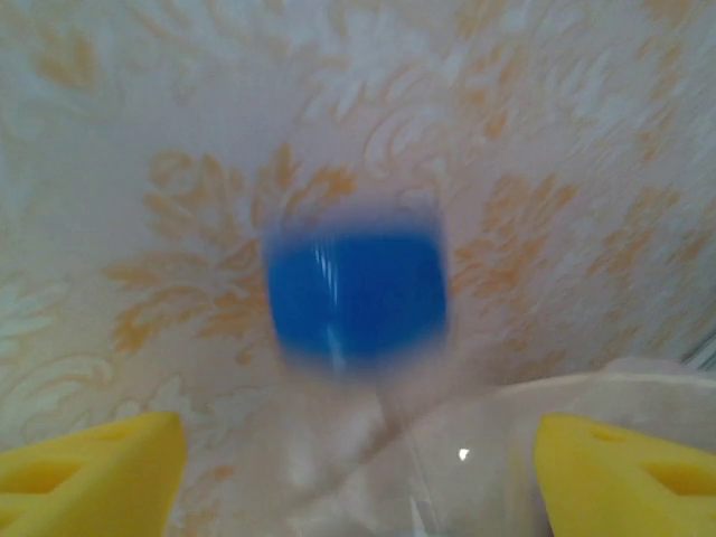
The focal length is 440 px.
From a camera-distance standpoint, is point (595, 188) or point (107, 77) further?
point (595, 188)

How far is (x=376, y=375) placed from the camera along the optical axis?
5.93 inches

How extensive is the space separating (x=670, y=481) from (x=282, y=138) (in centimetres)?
9.0

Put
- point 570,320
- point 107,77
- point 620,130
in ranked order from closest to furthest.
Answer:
point 107,77 < point 620,130 < point 570,320

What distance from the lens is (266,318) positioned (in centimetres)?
10.9

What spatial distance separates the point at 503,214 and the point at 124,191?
0.353 ft

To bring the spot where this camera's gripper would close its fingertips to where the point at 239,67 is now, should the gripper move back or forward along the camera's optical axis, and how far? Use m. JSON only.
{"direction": "back", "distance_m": 0.020}

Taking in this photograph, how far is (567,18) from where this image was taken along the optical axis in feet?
0.35

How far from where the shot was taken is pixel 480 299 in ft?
0.52

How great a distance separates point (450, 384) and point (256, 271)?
114 mm

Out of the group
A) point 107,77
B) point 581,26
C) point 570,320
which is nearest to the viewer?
point 107,77

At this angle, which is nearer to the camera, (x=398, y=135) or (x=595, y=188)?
(x=398, y=135)

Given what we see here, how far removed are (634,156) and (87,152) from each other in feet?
0.58

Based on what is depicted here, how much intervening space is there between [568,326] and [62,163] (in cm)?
22.3

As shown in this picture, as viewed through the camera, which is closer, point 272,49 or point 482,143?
point 272,49

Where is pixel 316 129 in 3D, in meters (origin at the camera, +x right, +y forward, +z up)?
(-0.007, 0.088, 0.028)

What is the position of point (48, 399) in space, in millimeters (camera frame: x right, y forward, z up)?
(-62, 88, -26)

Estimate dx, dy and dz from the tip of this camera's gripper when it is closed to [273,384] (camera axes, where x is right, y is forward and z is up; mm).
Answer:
(-23, 30, 2)

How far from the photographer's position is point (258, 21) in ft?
0.23

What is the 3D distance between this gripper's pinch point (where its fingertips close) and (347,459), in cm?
8.5

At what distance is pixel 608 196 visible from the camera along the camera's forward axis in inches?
6.64

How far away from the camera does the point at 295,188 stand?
0.09 metres

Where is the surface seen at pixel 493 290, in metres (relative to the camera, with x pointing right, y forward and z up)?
(0.052, 0.161, -0.008)

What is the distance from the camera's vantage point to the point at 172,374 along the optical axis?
0.10m

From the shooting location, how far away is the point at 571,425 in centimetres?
8.2

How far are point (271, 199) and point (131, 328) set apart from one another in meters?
0.04

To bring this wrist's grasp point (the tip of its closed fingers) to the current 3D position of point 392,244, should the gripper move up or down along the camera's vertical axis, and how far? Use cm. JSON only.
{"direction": "up", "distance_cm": 4.1}
